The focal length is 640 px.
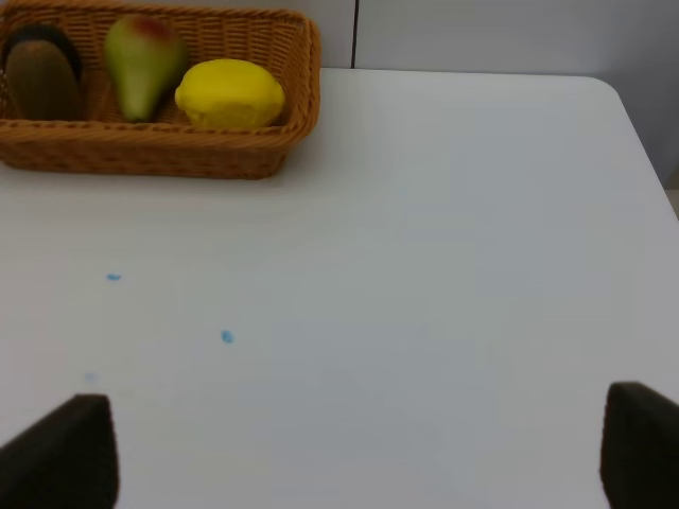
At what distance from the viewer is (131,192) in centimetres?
53.0

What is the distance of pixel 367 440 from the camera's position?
0.400m

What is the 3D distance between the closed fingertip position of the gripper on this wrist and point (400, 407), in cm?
30.6

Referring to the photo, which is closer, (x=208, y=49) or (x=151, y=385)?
(x=151, y=385)

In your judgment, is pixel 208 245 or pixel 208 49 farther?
pixel 208 49

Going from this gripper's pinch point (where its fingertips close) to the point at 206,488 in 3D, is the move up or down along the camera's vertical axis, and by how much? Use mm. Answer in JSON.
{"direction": "down", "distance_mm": 104}

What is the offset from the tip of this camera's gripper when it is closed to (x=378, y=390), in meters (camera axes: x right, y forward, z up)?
(0.021, 0.304, -0.059)

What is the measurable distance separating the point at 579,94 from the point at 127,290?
0.482m

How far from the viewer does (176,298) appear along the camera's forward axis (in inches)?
18.21

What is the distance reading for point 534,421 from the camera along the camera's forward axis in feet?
1.366

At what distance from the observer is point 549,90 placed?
2.185ft

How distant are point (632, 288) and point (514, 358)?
123 millimetres

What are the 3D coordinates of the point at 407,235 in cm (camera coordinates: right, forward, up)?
(5.3, 51.8, 1.6)

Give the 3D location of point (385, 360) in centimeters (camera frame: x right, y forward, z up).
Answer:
(2.9, 43.9, -7.1)

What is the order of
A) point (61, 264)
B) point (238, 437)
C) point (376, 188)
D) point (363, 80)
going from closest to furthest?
point (238, 437), point (61, 264), point (376, 188), point (363, 80)

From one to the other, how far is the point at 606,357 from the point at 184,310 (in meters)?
0.296

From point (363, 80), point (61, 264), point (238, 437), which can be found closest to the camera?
point (238, 437)

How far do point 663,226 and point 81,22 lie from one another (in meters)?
0.546

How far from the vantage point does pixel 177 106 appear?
534 millimetres

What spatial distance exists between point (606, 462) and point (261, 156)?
0.431 metres

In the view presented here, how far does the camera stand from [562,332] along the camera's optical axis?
1.524ft

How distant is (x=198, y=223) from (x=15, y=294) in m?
0.138

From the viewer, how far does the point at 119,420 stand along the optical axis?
0.399 meters

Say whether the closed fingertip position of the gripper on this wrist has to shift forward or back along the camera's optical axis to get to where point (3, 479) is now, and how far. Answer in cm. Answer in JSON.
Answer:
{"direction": "back", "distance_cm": 3.3}

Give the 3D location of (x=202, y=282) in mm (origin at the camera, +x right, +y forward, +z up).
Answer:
(-103, 473, -20)

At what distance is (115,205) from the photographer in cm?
51.9

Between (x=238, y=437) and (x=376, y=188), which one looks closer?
(x=238, y=437)
